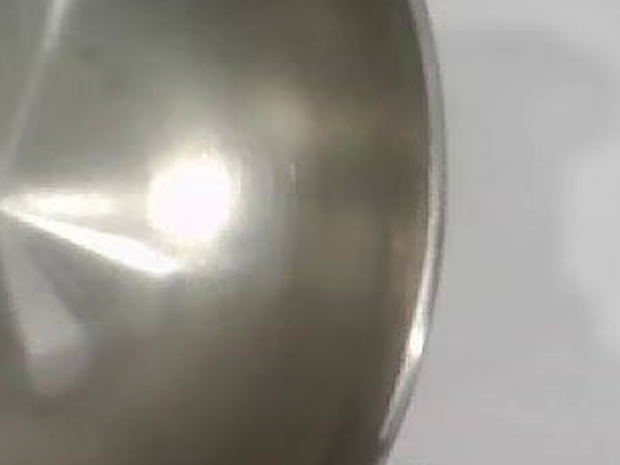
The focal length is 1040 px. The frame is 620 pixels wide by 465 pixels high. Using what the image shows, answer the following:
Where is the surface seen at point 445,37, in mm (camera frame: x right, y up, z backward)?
(32, 47, -260)

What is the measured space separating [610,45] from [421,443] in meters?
0.104

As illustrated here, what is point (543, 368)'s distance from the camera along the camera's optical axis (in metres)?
0.257

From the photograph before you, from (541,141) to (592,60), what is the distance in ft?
0.071

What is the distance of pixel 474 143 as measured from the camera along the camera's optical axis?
259 mm

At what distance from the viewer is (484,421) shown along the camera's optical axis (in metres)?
0.258

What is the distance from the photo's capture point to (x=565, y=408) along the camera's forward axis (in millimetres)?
257

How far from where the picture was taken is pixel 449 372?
10.21 inches

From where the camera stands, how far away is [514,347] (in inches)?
10.15

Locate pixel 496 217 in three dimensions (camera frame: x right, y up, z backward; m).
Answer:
(0.044, 0.004, -0.258)

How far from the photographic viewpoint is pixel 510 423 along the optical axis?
258mm

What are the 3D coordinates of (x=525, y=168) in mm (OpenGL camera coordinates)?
(51, 15, -258)

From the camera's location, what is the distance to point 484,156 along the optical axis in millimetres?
259

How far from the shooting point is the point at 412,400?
261 millimetres
